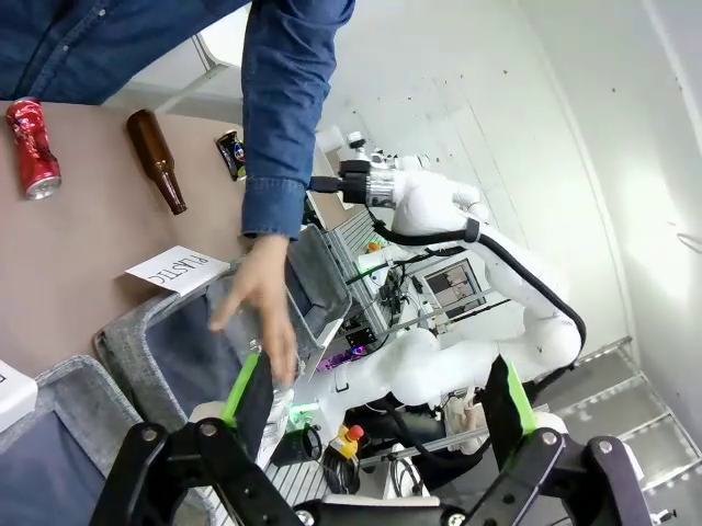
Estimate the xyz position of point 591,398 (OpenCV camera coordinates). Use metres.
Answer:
(2.124, 1.144, 2.949)

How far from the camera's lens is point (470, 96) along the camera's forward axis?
3046mm

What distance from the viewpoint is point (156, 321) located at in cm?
47.7

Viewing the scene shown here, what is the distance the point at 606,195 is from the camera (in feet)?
9.213

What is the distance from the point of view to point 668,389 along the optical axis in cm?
249.8

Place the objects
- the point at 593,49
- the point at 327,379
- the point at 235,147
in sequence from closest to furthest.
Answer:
the point at 235,147, the point at 327,379, the point at 593,49

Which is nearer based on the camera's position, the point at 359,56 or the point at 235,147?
the point at 235,147

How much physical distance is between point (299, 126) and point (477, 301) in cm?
246.8

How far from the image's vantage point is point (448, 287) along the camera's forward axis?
2679 millimetres

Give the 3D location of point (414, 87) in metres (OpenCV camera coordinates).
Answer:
(0.538, -1.560, 3.149)

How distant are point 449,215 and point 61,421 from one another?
0.692 metres

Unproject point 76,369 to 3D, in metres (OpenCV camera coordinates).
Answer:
(-0.261, 0.096, 0.307)

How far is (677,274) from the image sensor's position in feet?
6.805

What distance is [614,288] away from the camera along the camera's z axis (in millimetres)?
3126

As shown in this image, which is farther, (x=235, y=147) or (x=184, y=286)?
(x=235, y=147)

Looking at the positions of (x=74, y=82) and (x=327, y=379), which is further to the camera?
(x=327, y=379)

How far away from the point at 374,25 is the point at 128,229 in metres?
3.263

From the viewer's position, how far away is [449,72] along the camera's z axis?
9.930 ft

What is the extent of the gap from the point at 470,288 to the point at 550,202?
1.230 meters

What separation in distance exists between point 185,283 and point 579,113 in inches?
127.93

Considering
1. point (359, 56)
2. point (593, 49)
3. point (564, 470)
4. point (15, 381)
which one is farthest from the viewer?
point (359, 56)

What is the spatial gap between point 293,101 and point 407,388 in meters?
0.631

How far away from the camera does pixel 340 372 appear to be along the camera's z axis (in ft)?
3.159
